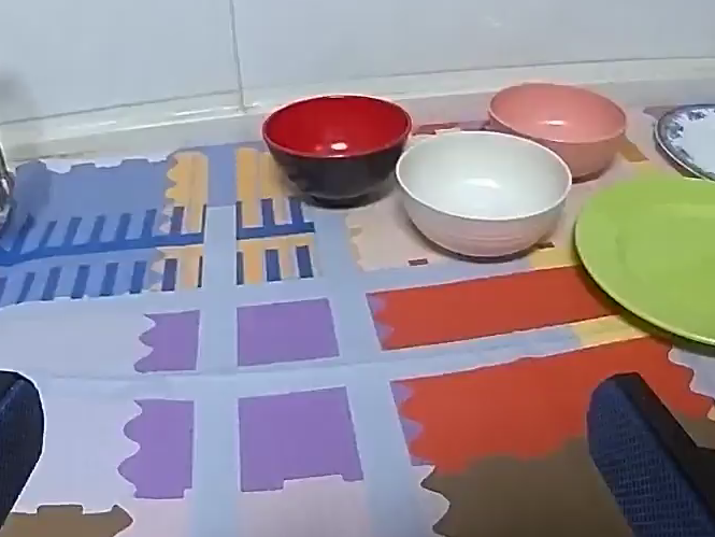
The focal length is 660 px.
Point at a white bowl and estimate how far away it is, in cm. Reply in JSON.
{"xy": [481, 193], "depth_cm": 51.6}
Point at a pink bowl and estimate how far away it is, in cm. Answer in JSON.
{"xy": [552, 106], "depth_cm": 60.4}
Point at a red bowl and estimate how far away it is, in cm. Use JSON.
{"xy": [325, 169], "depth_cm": 49.1}
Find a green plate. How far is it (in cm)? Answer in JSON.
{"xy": [708, 262], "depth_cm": 42.6}
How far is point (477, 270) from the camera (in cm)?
45.4
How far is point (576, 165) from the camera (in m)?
0.525
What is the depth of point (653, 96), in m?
0.659
